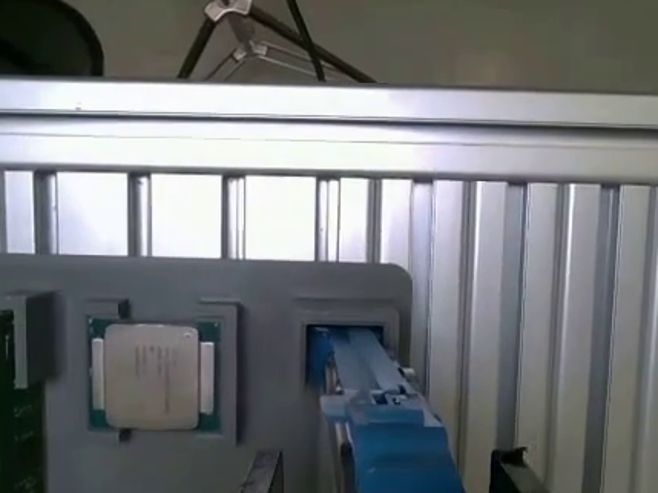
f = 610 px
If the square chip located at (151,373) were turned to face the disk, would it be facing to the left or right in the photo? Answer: right
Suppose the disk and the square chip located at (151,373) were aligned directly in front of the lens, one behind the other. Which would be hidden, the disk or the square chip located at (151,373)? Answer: the square chip
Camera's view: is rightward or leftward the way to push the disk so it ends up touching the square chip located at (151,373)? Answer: leftward
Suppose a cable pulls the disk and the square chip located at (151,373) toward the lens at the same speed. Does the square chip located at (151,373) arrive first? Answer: no
